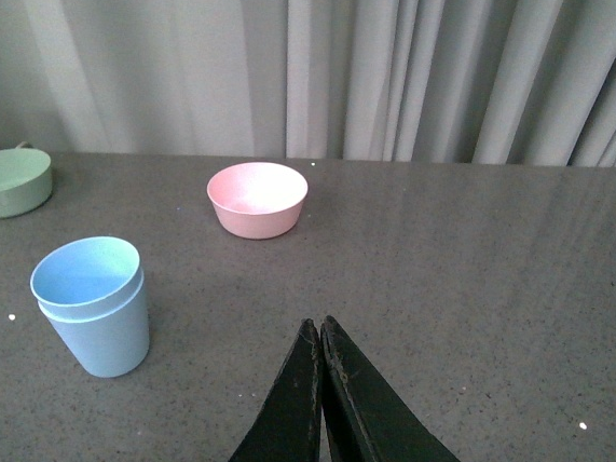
Prompt: A puck slides from the cup horizontally toward the right border of the image. Will it go over the image's central vertical line?
Response: yes

Prompt: If only the right half of the picture were kept, would the cup be cropped out?
Response: yes

